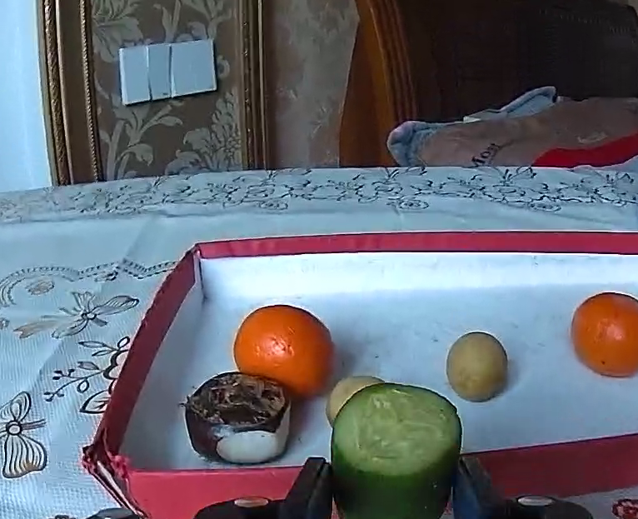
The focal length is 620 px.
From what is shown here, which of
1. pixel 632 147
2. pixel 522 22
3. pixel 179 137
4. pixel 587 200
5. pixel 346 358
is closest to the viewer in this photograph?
pixel 346 358

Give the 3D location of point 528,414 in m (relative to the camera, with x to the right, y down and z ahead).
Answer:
(0.089, 0.066, 0.251)

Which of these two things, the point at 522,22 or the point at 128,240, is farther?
the point at 522,22

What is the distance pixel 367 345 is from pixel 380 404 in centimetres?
16.4

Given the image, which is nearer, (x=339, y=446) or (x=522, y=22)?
(x=339, y=446)

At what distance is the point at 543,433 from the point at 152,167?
87.1 cm

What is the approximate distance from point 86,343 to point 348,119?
1.036 meters

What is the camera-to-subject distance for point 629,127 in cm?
148.2

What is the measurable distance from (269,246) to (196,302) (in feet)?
0.175

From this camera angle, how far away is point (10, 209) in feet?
1.918

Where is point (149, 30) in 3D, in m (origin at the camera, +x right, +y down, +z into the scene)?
(-0.275, -0.366, 0.926)

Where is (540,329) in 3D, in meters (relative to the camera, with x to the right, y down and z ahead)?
(0.118, 0.036, 0.318)

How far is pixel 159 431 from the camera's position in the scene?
243 mm

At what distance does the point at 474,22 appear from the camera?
1.428 meters

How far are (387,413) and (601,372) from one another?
6.67 inches

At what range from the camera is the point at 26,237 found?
503mm

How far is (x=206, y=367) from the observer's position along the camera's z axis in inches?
11.66

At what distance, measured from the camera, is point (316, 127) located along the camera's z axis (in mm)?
1287

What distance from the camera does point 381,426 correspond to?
14.4cm

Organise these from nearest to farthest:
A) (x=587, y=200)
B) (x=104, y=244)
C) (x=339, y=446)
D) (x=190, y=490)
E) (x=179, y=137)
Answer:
1. (x=339, y=446)
2. (x=190, y=490)
3. (x=104, y=244)
4. (x=587, y=200)
5. (x=179, y=137)

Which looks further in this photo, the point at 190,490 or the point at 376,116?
the point at 376,116

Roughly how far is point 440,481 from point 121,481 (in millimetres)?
105

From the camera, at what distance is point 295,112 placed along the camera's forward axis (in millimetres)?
1237
